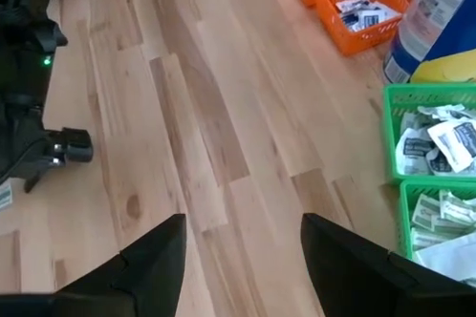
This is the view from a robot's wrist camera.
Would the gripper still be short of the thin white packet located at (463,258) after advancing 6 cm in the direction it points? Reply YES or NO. YES
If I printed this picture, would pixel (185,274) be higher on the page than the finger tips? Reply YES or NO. NO
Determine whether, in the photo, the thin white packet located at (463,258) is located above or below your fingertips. below
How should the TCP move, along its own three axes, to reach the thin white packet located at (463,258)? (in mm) 210 to the right, 115 down, 136 forward
